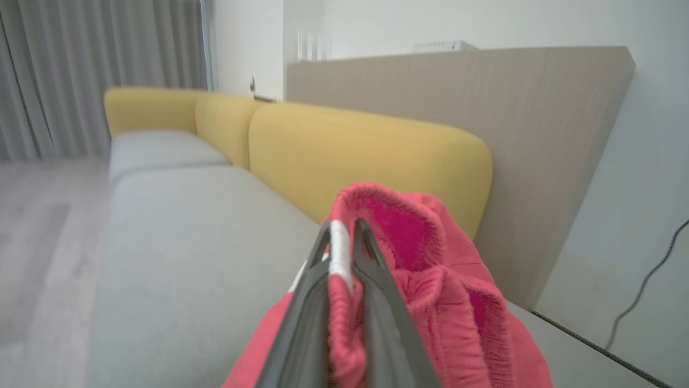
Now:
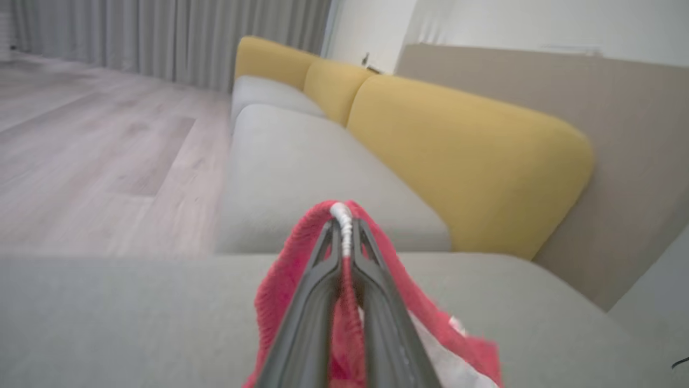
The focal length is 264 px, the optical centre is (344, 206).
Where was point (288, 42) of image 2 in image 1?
[166, 79]
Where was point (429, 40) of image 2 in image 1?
[309, 56]
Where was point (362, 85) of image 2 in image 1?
[252, 121]
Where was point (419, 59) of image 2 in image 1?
[304, 78]
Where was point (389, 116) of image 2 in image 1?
[288, 151]
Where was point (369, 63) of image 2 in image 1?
[256, 90]
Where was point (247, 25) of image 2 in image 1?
[112, 73]
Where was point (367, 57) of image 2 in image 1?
[254, 83]
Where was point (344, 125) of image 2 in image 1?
[247, 167]
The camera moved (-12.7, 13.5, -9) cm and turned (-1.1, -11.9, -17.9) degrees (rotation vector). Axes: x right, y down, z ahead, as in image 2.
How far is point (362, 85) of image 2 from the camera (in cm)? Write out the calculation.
Same point in image 1: (252, 121)
Lens distortion: small
Corrected for the turn = (252, 121) rotated by (1.1, 11.9, 17.9) degrees = (339, 104)
Disparity in x = 339 - 362 = -23 px
Pixels from centre = 339 - 344 = -5 px
Depth = (focal length * move right - pixels from centre * move ahead) / disparity = (264 * (-12.7) - (-5) * (-9)) / (-23) = (-3352.8 - 45) / (-23) = -3397.8 / (-23) = 147.7 cm
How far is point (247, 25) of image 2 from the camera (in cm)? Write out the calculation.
Same point in image 1: (112, 73)
Lens distortion: too large to triangulate
Estimated depth ≈ 284.3 cm
